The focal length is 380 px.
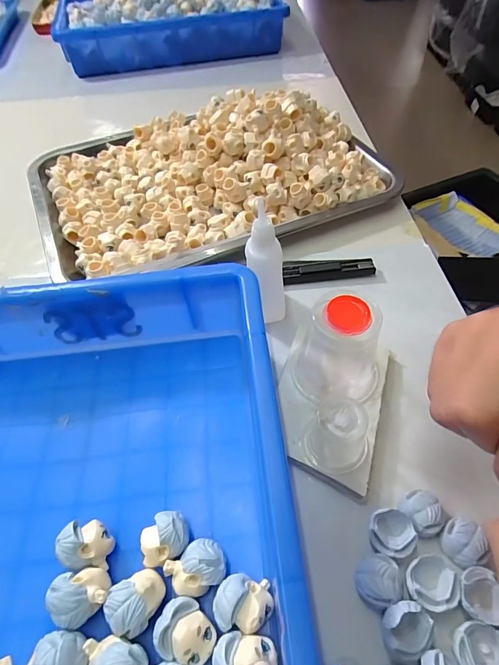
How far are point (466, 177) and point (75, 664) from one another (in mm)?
834

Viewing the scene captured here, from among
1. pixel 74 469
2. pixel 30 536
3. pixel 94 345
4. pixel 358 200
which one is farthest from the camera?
pixel 358 200

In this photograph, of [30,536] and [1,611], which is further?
[30,536]

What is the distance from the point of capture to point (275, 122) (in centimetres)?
38.3

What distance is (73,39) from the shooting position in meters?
0.58

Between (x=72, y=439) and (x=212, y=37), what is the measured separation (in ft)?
2.14

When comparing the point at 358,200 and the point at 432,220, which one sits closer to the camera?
the point at 358,200

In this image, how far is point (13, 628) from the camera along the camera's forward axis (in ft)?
0.62

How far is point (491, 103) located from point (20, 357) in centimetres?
256.4

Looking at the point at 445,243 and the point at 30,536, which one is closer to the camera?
the point at 30,536

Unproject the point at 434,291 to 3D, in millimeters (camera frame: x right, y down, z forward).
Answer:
(156, -34, 318)

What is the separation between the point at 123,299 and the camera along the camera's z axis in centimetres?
25.9

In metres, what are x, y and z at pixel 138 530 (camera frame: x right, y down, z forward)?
(-0.063, 0.113, 0.212)

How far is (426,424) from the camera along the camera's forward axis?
248mm

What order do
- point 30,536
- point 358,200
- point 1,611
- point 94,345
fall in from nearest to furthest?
1. point 1,611
2. point 30,536
3. point 94,345
4. point 358,200

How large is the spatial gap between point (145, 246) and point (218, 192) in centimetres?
9.5

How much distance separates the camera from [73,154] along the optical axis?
0.45 m

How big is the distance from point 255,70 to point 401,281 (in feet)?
1.80

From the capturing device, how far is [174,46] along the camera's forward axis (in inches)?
24.19

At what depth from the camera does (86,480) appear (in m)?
0.23

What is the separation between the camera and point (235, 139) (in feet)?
1.24

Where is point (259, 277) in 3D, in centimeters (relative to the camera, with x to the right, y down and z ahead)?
(0.8, -3.9, 27.4)

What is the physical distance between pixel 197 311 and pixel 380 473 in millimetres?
163
